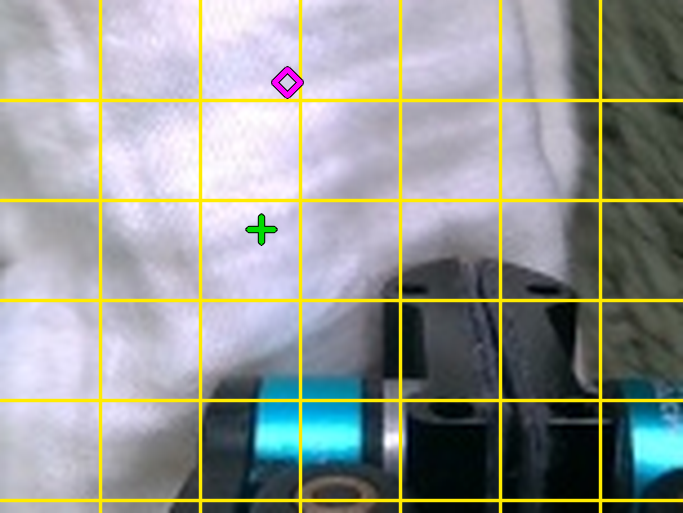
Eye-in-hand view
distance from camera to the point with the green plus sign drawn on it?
9.7 centimeters.
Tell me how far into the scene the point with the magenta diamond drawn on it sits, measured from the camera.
9.8 centimeters.
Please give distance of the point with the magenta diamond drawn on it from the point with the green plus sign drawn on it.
1.5 centimeters.
